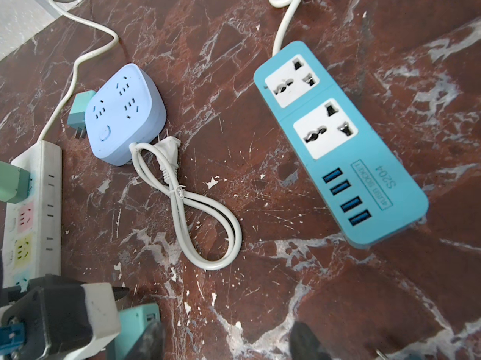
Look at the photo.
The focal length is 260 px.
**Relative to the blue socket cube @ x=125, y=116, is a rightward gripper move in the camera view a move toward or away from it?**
Away from

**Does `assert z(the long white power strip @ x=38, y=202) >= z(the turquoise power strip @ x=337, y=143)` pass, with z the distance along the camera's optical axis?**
Yes

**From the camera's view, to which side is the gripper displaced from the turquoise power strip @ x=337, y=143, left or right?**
Left

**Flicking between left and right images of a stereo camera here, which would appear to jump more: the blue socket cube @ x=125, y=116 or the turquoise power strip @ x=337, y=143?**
The turquoise power strip

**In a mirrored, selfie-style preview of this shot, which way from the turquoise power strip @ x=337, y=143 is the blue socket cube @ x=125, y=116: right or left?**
Right

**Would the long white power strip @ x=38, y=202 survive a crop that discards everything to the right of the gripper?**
Yes

